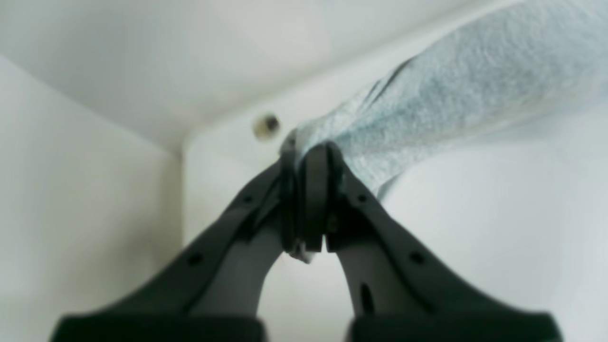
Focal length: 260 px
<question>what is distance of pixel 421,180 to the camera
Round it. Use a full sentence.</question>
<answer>The range from the camera to pixel 421,180 is 40 cm.</answer>
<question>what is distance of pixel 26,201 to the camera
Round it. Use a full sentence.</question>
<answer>The range from the camera to pixel 26,201 is 43 cm.</answer>
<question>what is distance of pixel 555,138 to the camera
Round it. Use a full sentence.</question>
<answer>The range from the camera to pixel 555,138 is 35 cm.</answer>
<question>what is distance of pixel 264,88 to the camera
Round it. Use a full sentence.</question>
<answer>The range from the camera to pixel 264,88 is 60 cm.</answer>
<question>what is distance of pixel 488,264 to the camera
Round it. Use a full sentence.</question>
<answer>The range from the camera to pixel 488,264 is 33 cm.</answer>
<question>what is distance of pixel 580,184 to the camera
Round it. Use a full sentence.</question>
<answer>The range from the camera to pixel 580,184 is 32 cm.</answer>
